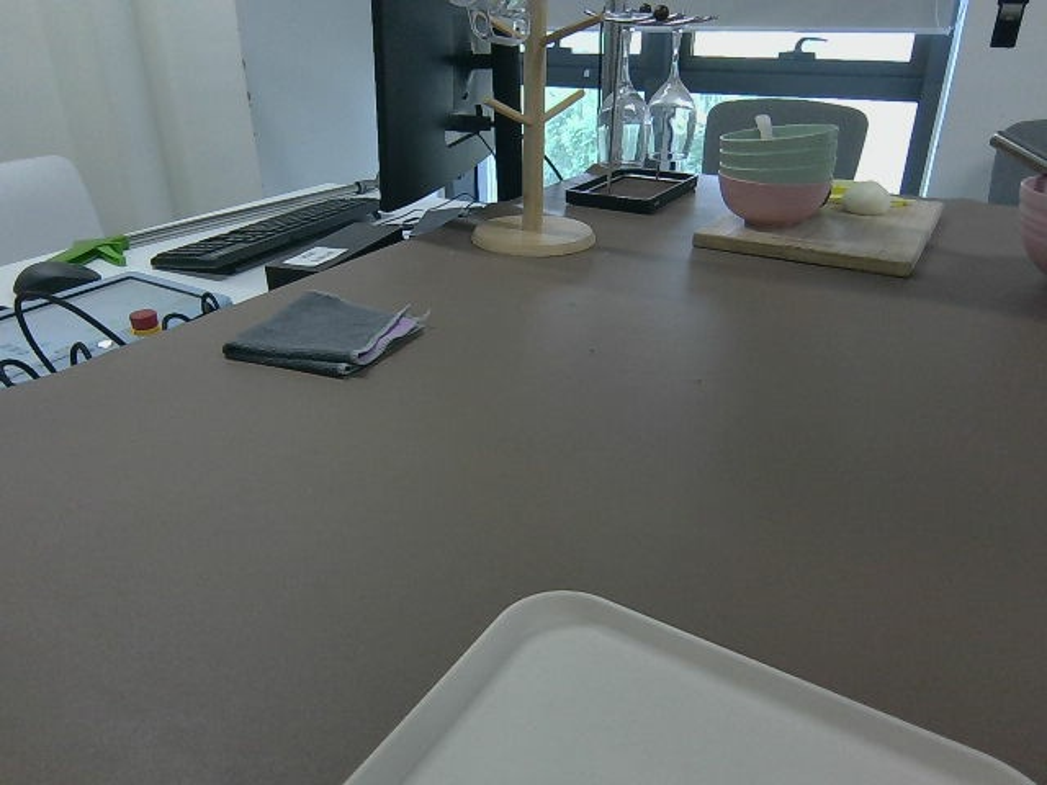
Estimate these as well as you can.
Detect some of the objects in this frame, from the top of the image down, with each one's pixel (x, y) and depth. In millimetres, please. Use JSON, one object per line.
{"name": "black computer monitor", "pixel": [432, 77], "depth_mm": 956}
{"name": "wine glass", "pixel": [673, 110], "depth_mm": 1161}
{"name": "wine glass", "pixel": [624, 121], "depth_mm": 1158}
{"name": "green bowl", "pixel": [786, 138], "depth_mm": 842}
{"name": "green bowl", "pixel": [812, 156], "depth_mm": 845}
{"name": "green bowl", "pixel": [810, 174], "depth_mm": 852}
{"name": "pink bowl", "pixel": [761, 205], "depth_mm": 873}
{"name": "gray chair", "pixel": [46, 205], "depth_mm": 1765}
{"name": "wooden cutting board", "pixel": [892, 244], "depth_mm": 844}
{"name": "black keyboard", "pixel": [234, 251], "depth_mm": 1118}
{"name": "black computer mouse", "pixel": [46, 277], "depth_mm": 1009}
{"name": "gray cloth", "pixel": [324, 334], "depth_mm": 619}
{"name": "white tray", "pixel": [563, 687], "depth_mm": 309}

